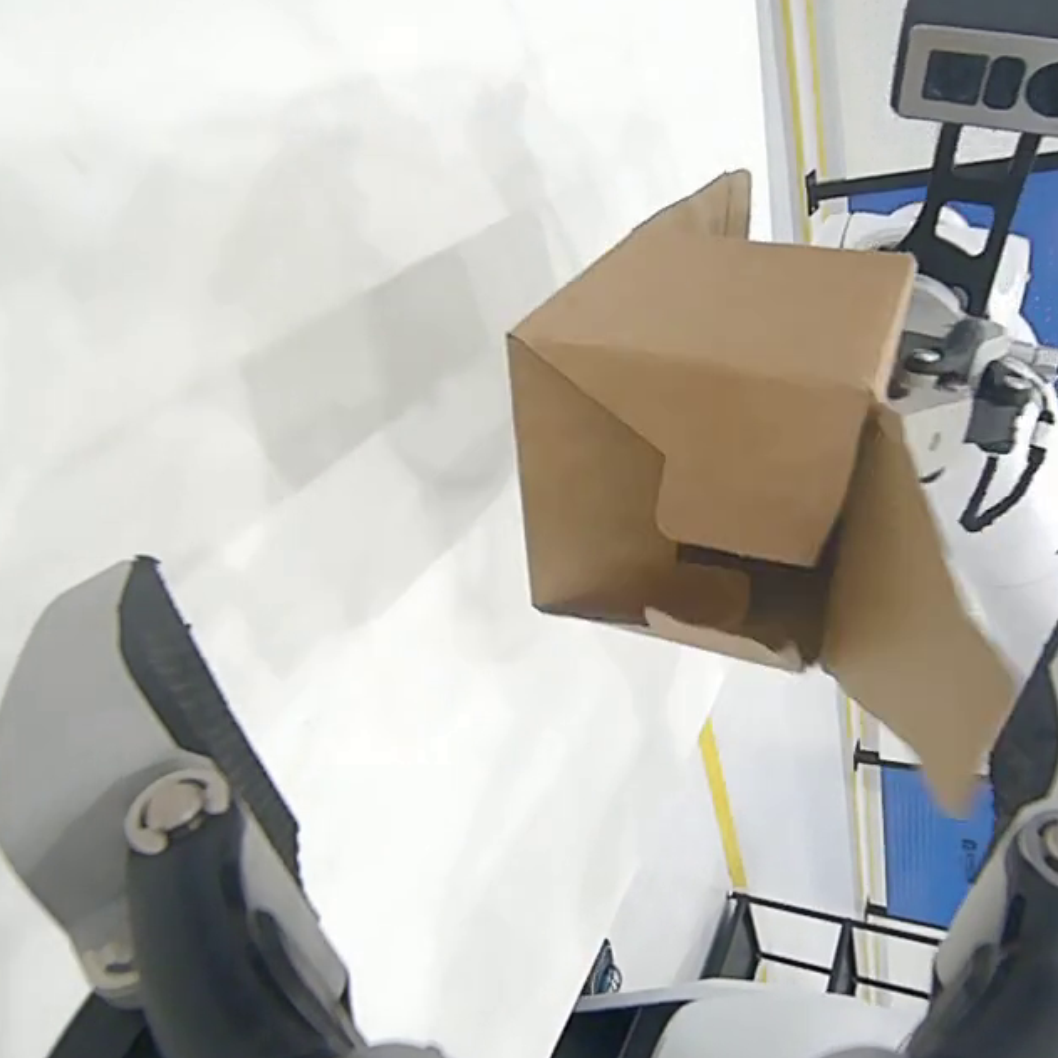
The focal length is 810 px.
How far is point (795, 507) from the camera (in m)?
0.178
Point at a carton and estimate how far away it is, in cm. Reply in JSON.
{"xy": [720, 475], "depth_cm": 18.0}
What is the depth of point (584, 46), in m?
0.376
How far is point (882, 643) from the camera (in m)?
0.172
